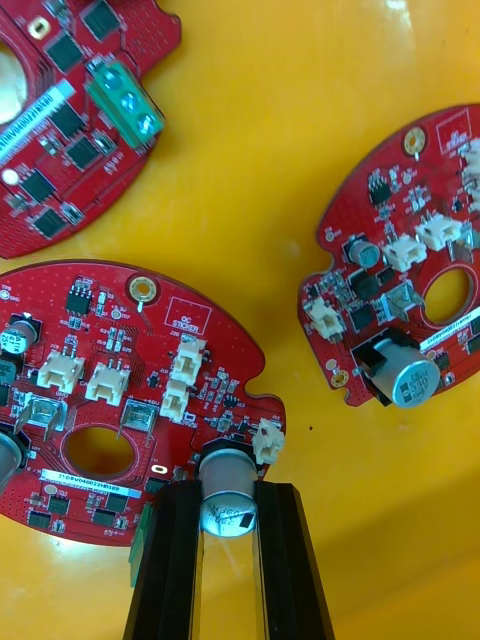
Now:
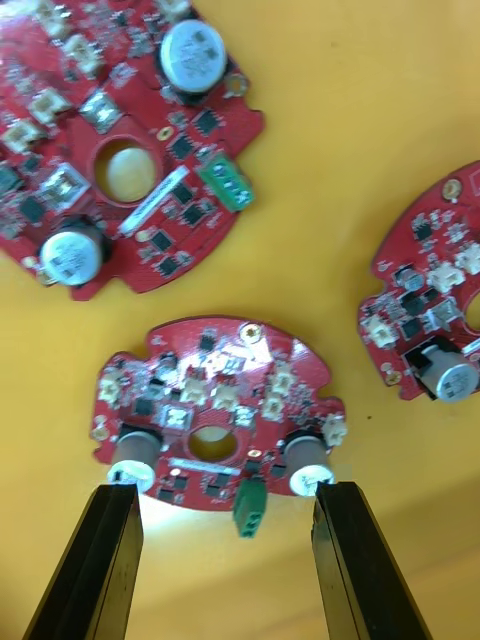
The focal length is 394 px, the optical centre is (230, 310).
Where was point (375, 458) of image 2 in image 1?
[316, 476]
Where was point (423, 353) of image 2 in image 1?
[375, 348]
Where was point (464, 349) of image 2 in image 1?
[421, 345]
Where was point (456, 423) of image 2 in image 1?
[408, 433]
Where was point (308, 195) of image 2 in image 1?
[239, 142]
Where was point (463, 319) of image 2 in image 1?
[422, 307]
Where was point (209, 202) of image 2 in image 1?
[106, 137]
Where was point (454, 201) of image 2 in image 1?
[417, 157]
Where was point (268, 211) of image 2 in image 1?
[187, 159]
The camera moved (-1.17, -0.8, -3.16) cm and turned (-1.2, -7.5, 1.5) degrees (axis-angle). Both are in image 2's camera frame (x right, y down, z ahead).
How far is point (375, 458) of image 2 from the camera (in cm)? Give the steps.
Match in image 1: (316, 476)
Lens distortion: small
Without the rotation = (316, 476) rotated by (1.2, 7.5, -1.5) degrees = (375, 470)
Disparity in y = 470 - 458 = 12 px
Pixels from centre = 470 - 310 = 160 px
Depth = (focal length * move down - pixels from centre * move ahead) / disparity = (394 * (-0.8) - 160 * (-3.16)) / 12 = (-315.2 - (-505.6)) / 12 = 190.4 / 12 = 15.9 cm
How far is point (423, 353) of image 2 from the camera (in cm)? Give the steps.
Match in image 1: (375, 348)
Lens distortion: small
Without the rotation = (375, 348) rotated by (1.2, 7.5, -1.5) degrees = (437, 337)
Disparity in y = 337 - 353 = -16 px
Pixels from centre = 337 - 310 = 27 px
Depth = (focal length * move down - pixels from centre * move ahead) / disparity = (394 * (-0.8) - 27 * (-3.16)) / (-16) = (-315.2 - (-85.32)) / (-16) = -229.88 / (-16) = 14.4 cm
